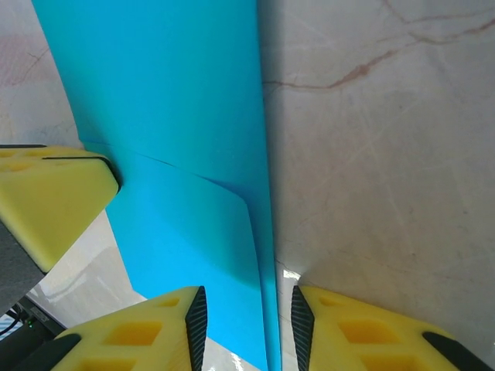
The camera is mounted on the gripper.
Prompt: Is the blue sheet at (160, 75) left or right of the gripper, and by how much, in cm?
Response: To line the gripper up with the blue sheet at (160, 75), it needs to move 2.5 cm to the left.

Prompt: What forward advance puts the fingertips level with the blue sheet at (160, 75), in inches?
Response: Along the tool axis, the blue sheet at (160, 75) sits beyond the tool tip by 0.9 in.

